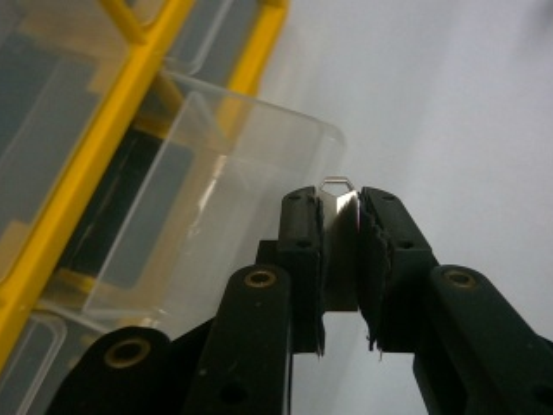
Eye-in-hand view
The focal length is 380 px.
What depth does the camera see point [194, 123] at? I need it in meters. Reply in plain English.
The distance between the lens and point [194, 123] is 0.20 meters.
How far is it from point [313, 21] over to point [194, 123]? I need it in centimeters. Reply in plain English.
The real-world distance between point [313, 21] and point [194, 123] is approximately 17 centimeters.
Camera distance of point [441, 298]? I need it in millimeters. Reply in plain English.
Point [441, 298] is at a depth of 65 millimeters.
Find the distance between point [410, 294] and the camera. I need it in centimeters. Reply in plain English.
In camera coordinates, point [410, 294] has a depth of 7 centimeters.
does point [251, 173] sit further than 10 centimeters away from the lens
yep
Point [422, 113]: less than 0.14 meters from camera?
nope
